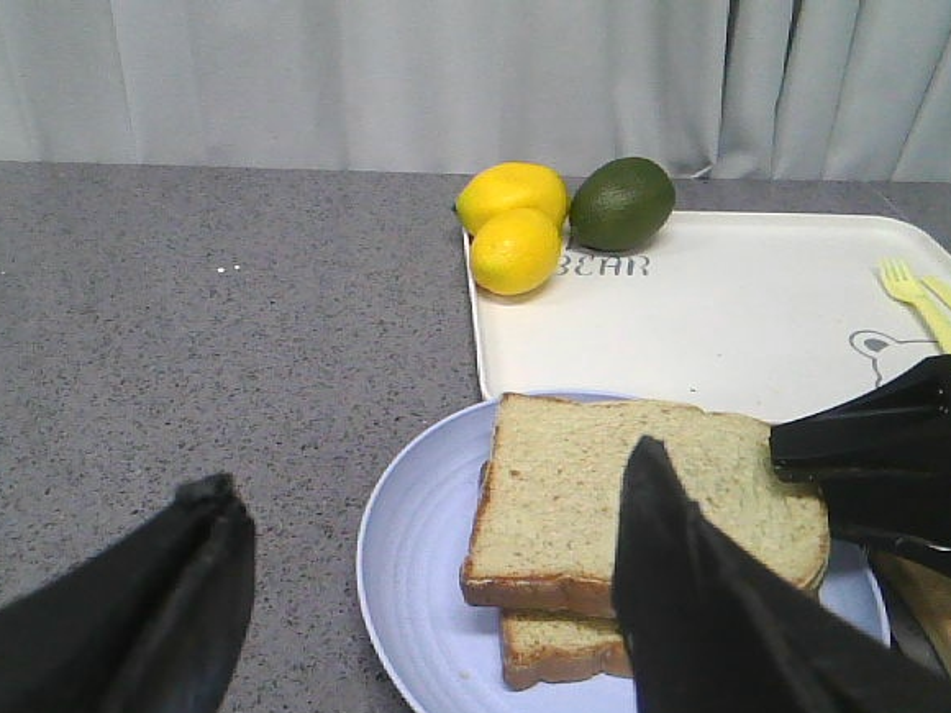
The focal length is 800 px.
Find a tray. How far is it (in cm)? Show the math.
Pixel: (763, 315)
Edges: (472, 312), (916, 320)
Size in pixels = √((916 − 472)² + (320 − 312)²) = 444 px
True size ≈ 31.1 cm
Distance from the camera = focal length × true size ÷ size in pixels = 800 × 31.1 ÷ 444 = 56.0 cm
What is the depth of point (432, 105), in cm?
70.4
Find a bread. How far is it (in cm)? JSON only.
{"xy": [546, 646], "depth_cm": 32.2}
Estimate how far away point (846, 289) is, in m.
0.60
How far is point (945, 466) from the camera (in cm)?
29.8
